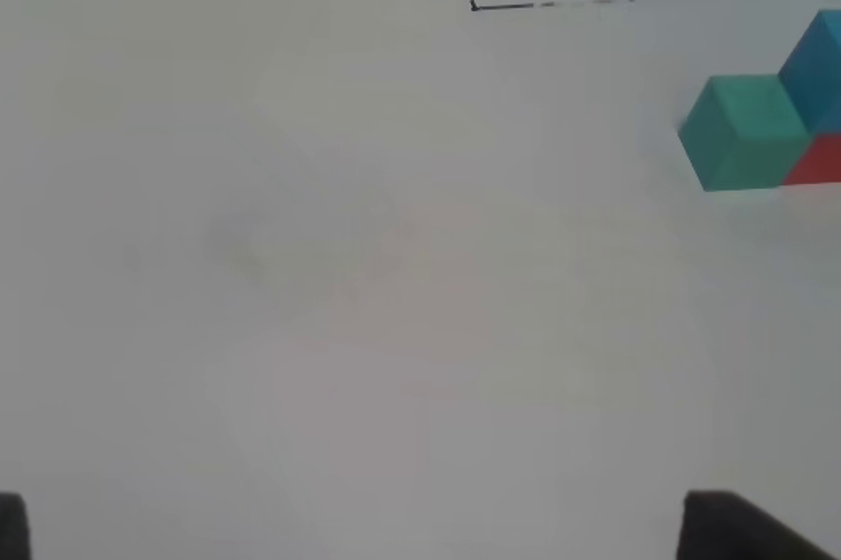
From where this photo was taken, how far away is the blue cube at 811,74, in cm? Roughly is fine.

45 centimeters

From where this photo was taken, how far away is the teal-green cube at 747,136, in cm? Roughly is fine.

45 centimeters

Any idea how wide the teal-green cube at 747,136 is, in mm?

58 millimeters

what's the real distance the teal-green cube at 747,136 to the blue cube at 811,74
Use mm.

42 millimeters

